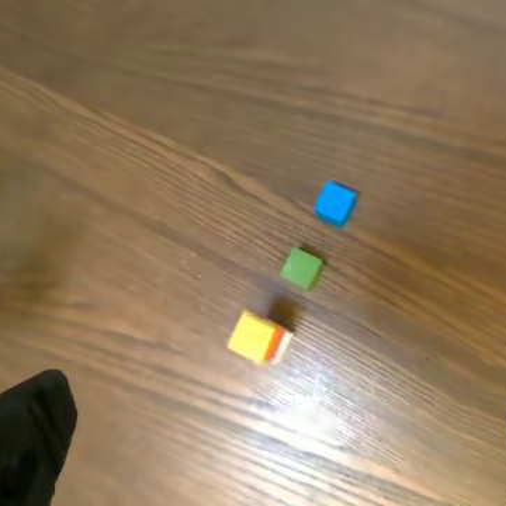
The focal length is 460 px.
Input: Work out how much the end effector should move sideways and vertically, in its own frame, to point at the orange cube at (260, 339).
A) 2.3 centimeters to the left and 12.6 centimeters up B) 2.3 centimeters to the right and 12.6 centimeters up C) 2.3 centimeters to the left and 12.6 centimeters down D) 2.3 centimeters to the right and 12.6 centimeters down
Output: C
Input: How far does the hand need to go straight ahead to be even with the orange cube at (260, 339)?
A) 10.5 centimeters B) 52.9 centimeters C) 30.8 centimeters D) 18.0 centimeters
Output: D
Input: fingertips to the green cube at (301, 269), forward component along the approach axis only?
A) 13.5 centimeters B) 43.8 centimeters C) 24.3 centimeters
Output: C
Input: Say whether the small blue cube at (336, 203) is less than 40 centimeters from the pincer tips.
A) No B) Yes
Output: B
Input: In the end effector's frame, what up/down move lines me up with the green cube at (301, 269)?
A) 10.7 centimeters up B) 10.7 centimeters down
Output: B
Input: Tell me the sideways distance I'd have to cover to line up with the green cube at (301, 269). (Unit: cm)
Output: 0.5 centimeters to the right
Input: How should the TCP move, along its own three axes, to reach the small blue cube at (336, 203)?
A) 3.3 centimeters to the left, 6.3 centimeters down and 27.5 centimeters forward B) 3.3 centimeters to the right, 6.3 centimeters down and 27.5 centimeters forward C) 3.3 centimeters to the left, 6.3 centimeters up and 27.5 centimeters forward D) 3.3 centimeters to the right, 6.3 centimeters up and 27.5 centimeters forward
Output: B
